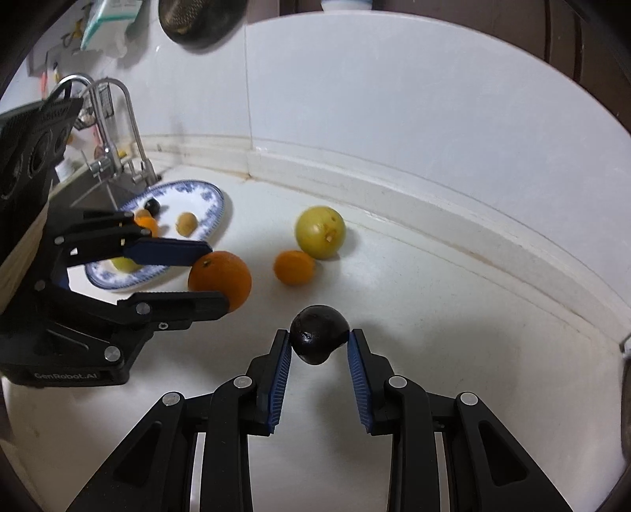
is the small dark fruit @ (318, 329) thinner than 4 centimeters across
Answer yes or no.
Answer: Yes
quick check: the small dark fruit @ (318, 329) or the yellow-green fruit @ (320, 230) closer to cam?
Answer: small dark fruit
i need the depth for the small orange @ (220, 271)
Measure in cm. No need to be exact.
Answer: 13
